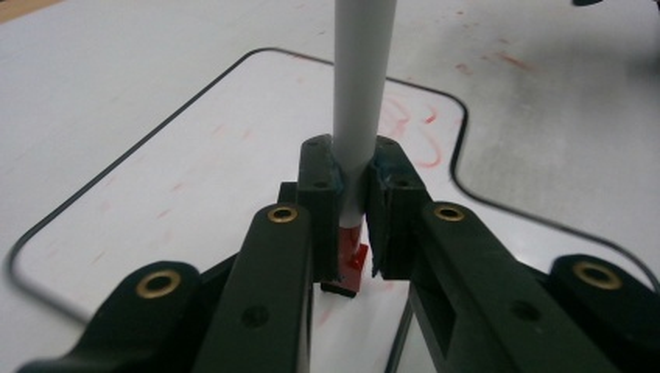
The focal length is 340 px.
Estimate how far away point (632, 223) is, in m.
0.165
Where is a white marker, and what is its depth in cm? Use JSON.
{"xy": [363, 16], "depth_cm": 7.0}
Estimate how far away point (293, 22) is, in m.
0.293
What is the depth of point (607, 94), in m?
0.240
